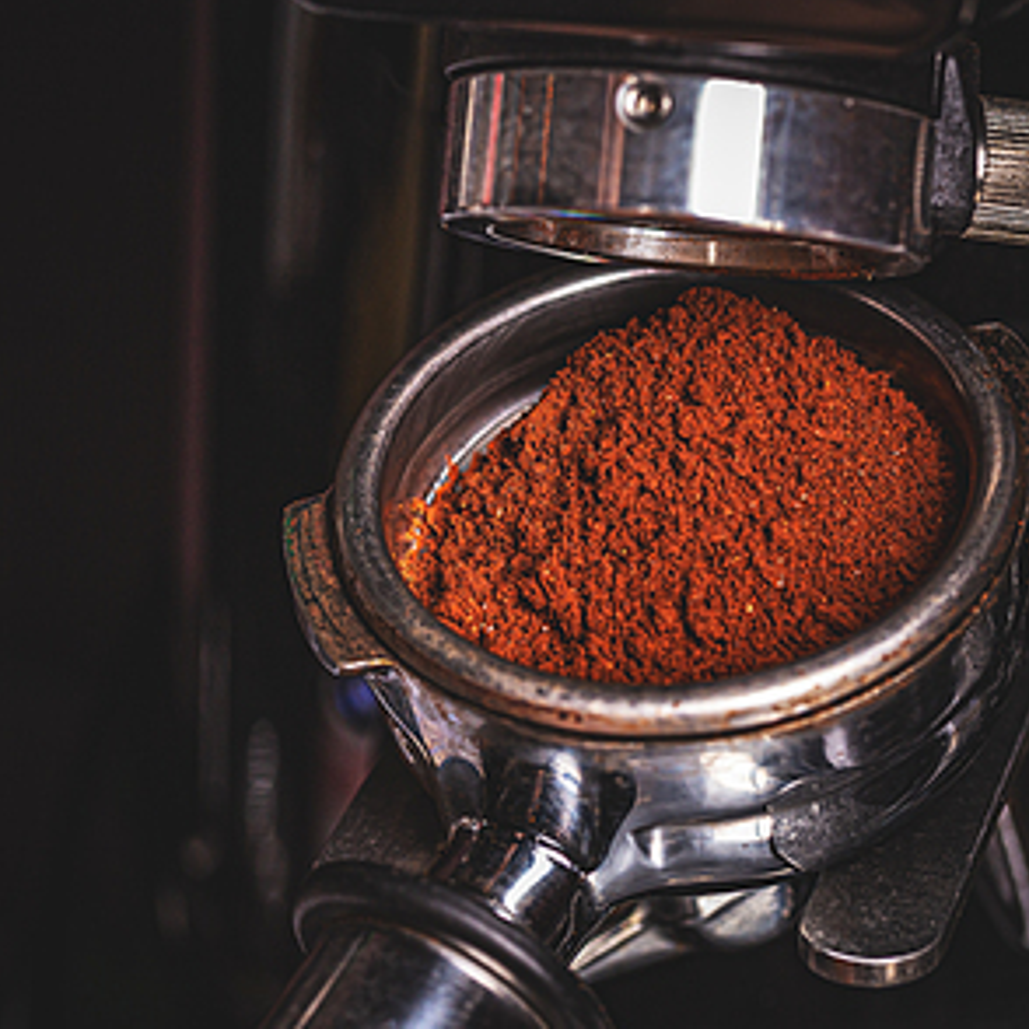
Please determine how far apart the metal bracket at (918, 866) and the grinder knob at (1016, 173) are.
A: 20 mm B: 77 mm C: 39 mm D: 10 mm

B: 77 mm

Please determine how far apart the metal rim at (694, 698) and the reddish brown coffee powder at (687, 505) are.
A: 30 mm B: 15 mm

A: 30 mm

Please determine how far apart the portafilter basket at (691, 747) and the spot at (810, 187) are.
A: 26 mm B: 55 mm C: 120 mm

B: 55 mm

